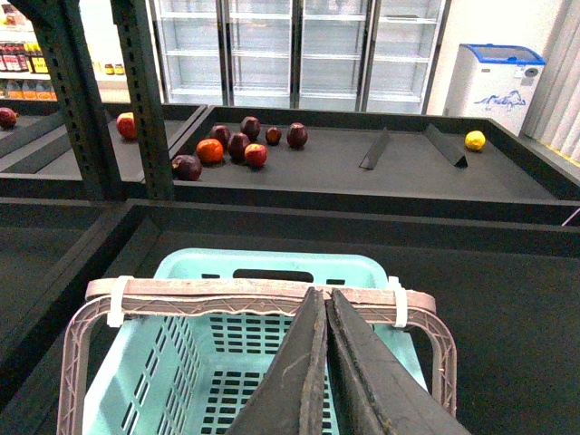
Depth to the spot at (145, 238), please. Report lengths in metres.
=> 0.806 meters
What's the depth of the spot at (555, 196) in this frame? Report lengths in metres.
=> 1.096 meters
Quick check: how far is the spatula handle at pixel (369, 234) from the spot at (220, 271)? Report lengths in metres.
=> no spatula handle visible
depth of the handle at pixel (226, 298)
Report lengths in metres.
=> 0.264 meters
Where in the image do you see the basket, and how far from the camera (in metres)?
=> (273, 265), 0.480 meters
